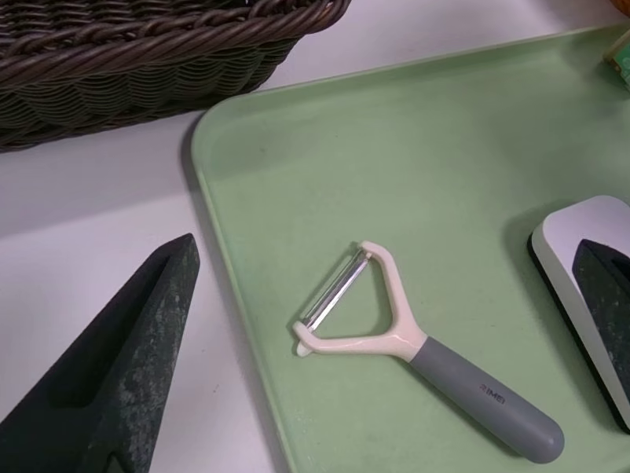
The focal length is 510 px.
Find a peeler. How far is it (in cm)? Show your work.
Pixel: (493, 405)
Edge pixels: (327, 289), (537, 463)
Size in pixels = √((537 − 327)² + (463 − 289)²) = 273 px
Actual size ≈ 13.4 cm
Distance = focal length × actual size ÷ size in pixels = 510 × 13.4 ÷ 273 = 25.0 cm
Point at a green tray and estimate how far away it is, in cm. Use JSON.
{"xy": [420, 157], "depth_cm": 30.4}
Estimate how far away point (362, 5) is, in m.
0.338
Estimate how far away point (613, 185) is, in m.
0.321
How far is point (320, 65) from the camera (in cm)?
31.5
